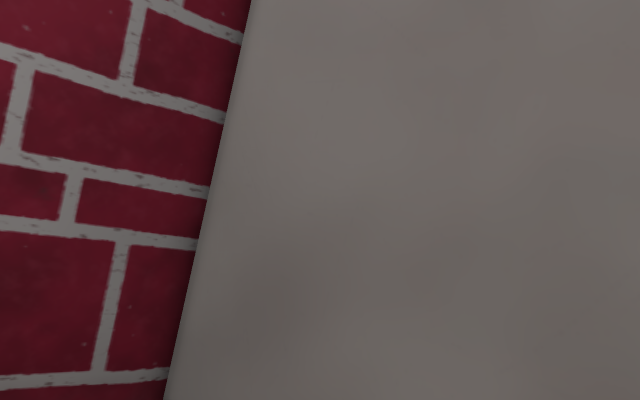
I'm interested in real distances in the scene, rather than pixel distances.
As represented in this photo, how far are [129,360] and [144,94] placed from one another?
29.9 centimetres

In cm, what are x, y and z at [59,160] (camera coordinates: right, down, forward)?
(-25.8, -3.9, 50.8)

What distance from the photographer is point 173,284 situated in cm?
60.3

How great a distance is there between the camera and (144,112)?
552mm

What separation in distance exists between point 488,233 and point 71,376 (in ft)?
1.526

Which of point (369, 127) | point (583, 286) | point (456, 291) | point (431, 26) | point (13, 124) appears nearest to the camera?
point (583, 286)

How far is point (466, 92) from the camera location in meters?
0.350

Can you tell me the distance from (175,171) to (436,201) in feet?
1.106

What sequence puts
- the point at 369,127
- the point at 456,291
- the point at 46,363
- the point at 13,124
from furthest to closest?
1. the point at 46,363
2. the point at 13,124
3. the point at 369,127
4. the point at 456,291

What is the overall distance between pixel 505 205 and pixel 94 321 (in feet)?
1.470

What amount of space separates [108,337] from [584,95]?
51.6 cm

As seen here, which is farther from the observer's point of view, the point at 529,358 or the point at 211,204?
the point at 211,204

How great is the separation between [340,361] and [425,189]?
5.93 inches

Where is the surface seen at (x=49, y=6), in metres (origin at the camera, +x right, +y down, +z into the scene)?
(-0.255, -0.182, 0.483)

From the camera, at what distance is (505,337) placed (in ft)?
0.986

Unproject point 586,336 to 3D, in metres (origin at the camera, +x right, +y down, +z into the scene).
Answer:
(0.139, 0.071, 0.267)

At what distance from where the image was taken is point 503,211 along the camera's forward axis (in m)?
0.315

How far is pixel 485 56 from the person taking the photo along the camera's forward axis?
0.343 metres

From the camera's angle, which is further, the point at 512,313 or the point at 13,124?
the point at 13,124

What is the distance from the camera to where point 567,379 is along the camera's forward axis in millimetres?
271

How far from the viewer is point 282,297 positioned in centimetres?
47.0

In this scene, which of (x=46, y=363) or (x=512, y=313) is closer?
(x=512, y=313)

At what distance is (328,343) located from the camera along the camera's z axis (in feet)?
1.358
